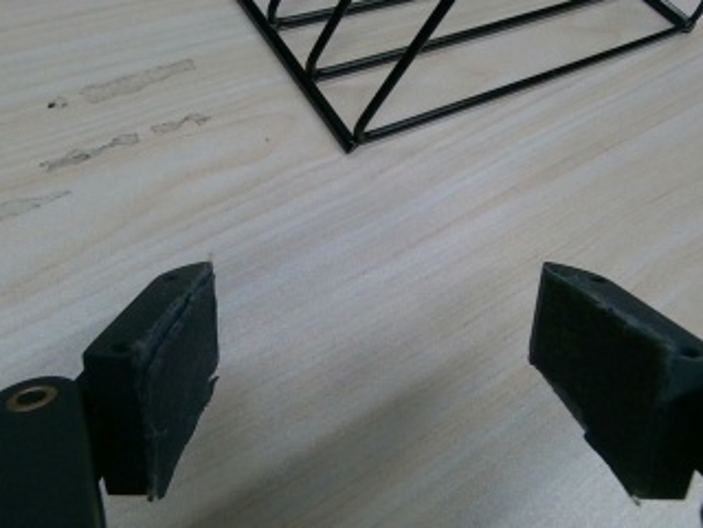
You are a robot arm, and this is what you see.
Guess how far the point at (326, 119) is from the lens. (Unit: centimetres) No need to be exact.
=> 16 cm.
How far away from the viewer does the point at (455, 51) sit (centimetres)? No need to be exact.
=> 20 cm.
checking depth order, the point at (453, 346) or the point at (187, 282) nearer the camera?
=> The point at (187, 282).
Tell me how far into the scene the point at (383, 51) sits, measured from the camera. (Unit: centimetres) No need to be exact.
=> 19 cm.
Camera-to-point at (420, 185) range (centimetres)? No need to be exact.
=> 16 cm.
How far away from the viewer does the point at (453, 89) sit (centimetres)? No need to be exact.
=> 19 cm.
